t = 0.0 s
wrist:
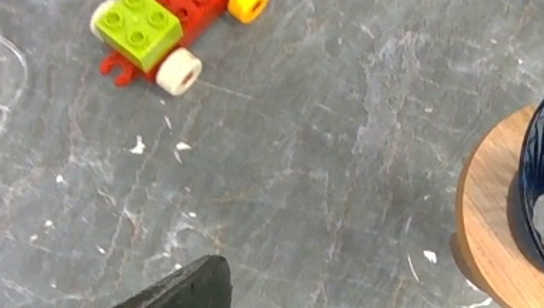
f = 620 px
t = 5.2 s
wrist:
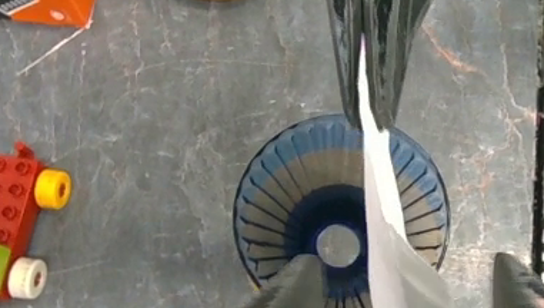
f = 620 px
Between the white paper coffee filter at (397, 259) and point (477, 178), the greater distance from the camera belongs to point (477, 178).
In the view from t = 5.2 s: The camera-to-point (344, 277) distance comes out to 0.319m.
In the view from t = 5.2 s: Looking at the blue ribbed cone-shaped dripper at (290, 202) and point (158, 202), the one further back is point (158, 202).
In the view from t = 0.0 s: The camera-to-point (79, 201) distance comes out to 0.387m.
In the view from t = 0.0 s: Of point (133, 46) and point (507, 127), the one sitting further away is point (133, 46).
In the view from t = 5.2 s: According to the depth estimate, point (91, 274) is 0.473m from the camera.
